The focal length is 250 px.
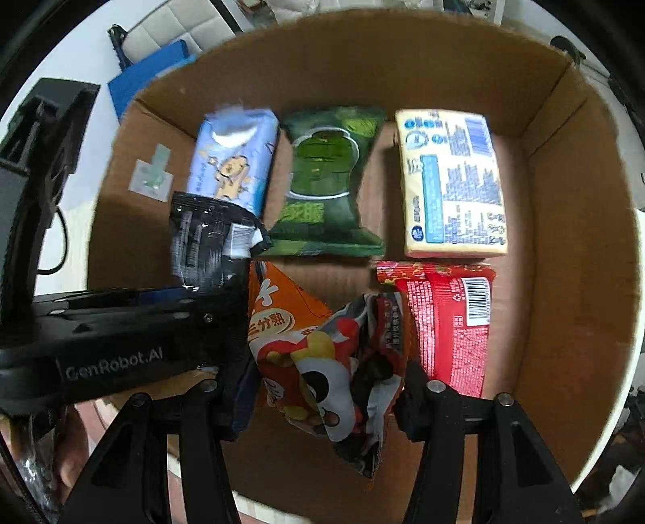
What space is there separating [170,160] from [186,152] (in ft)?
0.073

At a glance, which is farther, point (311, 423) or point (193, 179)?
point (193, 179)

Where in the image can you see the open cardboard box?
[581,225]

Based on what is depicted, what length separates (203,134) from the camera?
6.93 inches

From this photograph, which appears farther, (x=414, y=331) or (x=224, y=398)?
(x=414, y=331)

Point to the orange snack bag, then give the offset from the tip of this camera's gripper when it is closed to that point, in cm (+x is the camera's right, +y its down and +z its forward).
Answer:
[323, 354], offset (0.0, -0.9, -4.7)

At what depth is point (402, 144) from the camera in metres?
0.128

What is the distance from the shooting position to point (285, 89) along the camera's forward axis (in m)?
0.147

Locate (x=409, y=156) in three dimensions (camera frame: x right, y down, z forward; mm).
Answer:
(51, -66, 125)

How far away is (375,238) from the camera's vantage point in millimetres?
146

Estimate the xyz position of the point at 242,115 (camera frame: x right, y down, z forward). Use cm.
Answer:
(-6.4, -12.9, 16.8)

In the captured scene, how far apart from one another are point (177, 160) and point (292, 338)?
0.722 feet

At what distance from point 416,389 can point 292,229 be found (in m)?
0.112

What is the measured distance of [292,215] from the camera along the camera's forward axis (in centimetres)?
14.5

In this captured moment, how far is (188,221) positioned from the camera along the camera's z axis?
0.443 feet

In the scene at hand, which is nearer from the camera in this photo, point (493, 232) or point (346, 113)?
point (493, 232)

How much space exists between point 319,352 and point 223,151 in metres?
0.175

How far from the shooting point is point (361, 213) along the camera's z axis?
17.8 cm

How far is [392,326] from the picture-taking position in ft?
0.265
